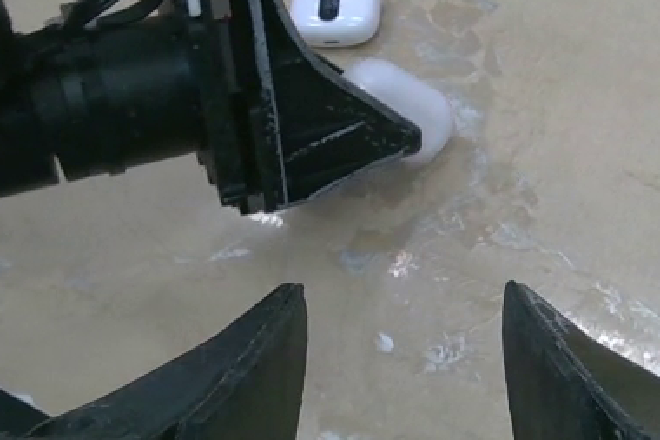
State the lateral offset of the white charging case near 334,6 with respect to the gripper tips. Answer in cm. 4.1 to the left
From the camera, how far is the white charging case near 334,6, in cm? Digits only. 38.9
